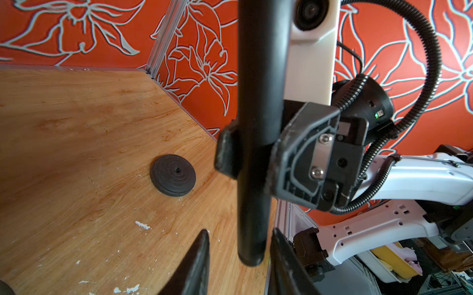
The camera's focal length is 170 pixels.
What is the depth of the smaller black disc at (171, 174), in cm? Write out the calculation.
Physical size ≈ 11.0 cm
Opposite edges: (152, 165), (194, 185)
Size in pixels = √((194 − 152)² + (185 − 165)²) = 47 px
Depth = focal length × physical size ÷ size in pixels = 170 × 11.0 ÷ 47 = 39.8 cm
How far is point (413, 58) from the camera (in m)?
0.456
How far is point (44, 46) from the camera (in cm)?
39.3
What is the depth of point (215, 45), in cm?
61.6
